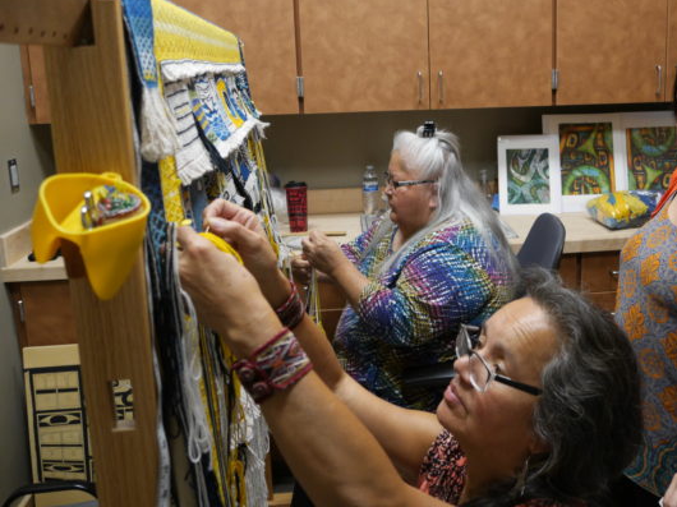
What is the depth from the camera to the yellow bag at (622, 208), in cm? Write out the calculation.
Edges: (586, 208), (659, 199)
Actual span parallel to the image plane ~ 26.5 cm
Apparent span = sqrt((659 - 586)**2 + (208 - 199)**2) = 74 px
Focal length ~ 670 px
Distance = focal length * actual span / apparent span = 670 * 26.5 / 74 = 239.9 cm
